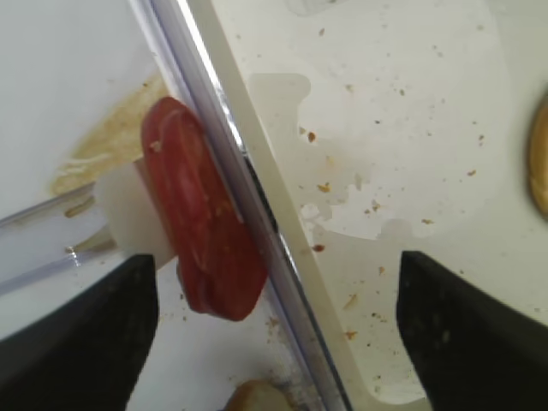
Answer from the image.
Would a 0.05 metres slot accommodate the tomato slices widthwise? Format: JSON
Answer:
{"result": true}
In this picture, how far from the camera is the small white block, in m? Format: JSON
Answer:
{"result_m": 0.147}
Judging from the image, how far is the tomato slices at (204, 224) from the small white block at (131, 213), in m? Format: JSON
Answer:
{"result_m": 0.026}
